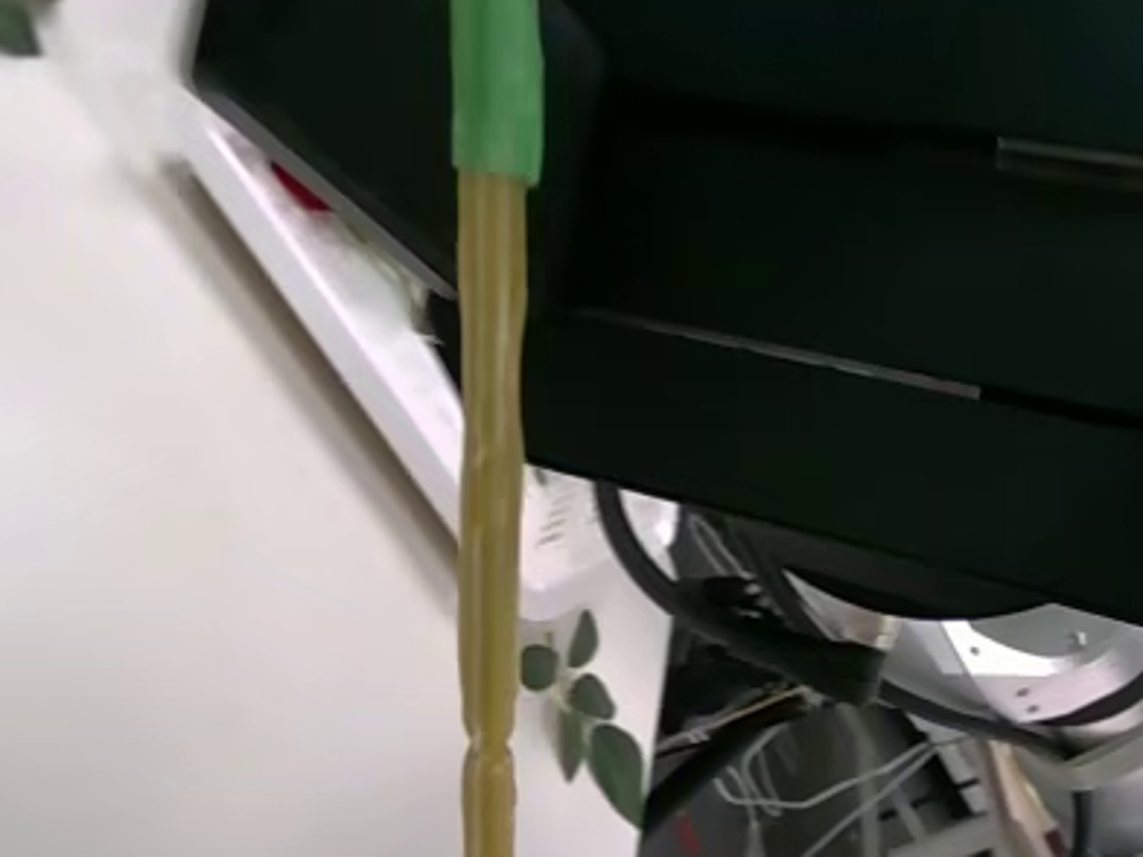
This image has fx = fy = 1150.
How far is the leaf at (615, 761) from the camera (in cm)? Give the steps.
True span ≈ 5.6 cm
Edges: (615, 727), (615, 811)
Apparent span = 811 − 727 = 84 px
Distance = focal length × true span / apparent span = 1150 × 5.6 / 84 = 76.7 cm
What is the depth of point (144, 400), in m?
0.51
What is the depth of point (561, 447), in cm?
14.1
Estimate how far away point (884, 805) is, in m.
3.94
